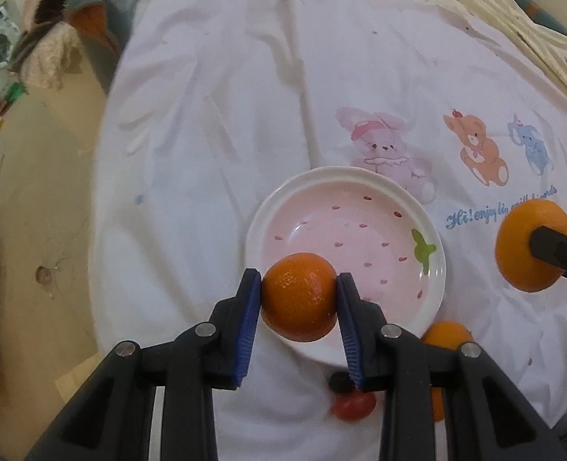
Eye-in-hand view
the depth at the surface at <410, 255>? A rough figure will do. Tell me briefly. Answer: Roughly 27cm from the viewpoint.
Depth of the surface at <322, 404> from the viewer? A rough figure will do. Tell me briefly. Answer: I'd estimate 21cm.
Seen from the camera, which is farther off, the surface at <378, 156> or the surface at <255, 316>? Tell me briefly. Answer: It's the surface at <378, 156>.
What's the depth of the surface at <101, 129> in this frame? A rough figure will do. Tell me briefly. Answer: It's 27cm away.
Say the depth of the surface at <289, 245>. A rough figure will do. Tell me briefly. Answer: About 27cm.
